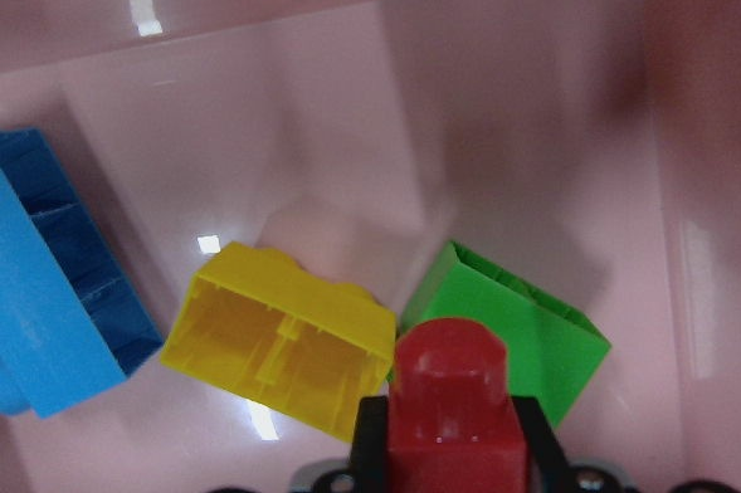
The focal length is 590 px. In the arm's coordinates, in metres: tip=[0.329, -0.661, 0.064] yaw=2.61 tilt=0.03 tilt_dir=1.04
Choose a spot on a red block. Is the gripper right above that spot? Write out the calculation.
Red block: at (457, 444)
Where the gripper would land: (448, 431)
Offset right in the image ≈ 0.000 m
Offset up in the image ≈ 0.013 m (as if seen from straight overhead; perspective puts the point's pixel below the landing spot)
Image right, in the arm's axes = (cos(yaw), sin(yaw)) = (cos(2.61), sin(2.61)) = (-0.862, 0.507)
Image up, in the arm's axes = (-sin(yaw), cos(yaw)) = (-0.507, -0.862)
Move = offset right * image right + offset up * image up = 0.000 * (-0.862, 0.507) + 0.013 * (-0.507, -0.862) = (-0.007, -0.011) m
New position = tip + move = (0.329, -0.661) + (-0.007, -0.011) = (0.322, -0.672) m
Distance to move = sqrt((-0.007)^2 + (-0.011)^2) = 0.013 m
Lined up (within 0.02 m)? 0.013 < 0.02, so yes
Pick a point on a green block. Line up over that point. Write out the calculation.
Green block: at (557, 347)
Where the gripper would land: (448, 431)
Offset right in the image ≈ 0.039 m
Offset up in the image ≈ 0.010 m
Image right, in the arm's axes = (cos(yaw), sin(yaw)) = (cos(2.61), sin(2.61)) = (-0.862, 0.507)
Image up, in the arm's axes = (-sin(yaw), cos(yaw)) = (-0.507, -0.862)
Move = offset right * image right + offset up * image up = 0.039 * (-0.862, 0.507) + 0.010 * (-0.507, -0.862) = (-0.039, 0.011) m
New position = tip + move = (0.329, -0.661) + (-0.039, 0.011) = (0.290, -0.650) m
Distance to move = sqrt((-0.039)^2 + 0.011^2) = 0.041 m
Lined up to begin with (within 0.02 m)? 0.041 >= 0.02, so no
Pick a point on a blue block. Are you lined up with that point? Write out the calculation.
Blue block: at (77, 328)
Where the gripper would land: (448, 431)
Offset right in the image ≈ -0.116 m
Offset up in the image ≈ 0.022 m
Image right, in the arm's axes = (cos(yaw), sin(yaw)) = (cos(2.61), sin(2.61)) = (-0.862, 0.507)
Image up, in the arm's axes = (-sin(yaw), cos(yaw)) = (-0.507, -0.862)
Move = offset right * image right + offset up * image up = -0.116 * (-0.862, 0.507) + 0.022 * (-0.507, -0.862) = (0.089, -0.078) m
New position = tip + move = (0.329, -0.661) + (0.089, -0.078) = (0.418, -0.739) m
Distance to move = sqrt(0.089^2 + (-0.078)^2) = 0.118 m
Lined up (within 0.02 m)? 0.118 >= 0.02, so no
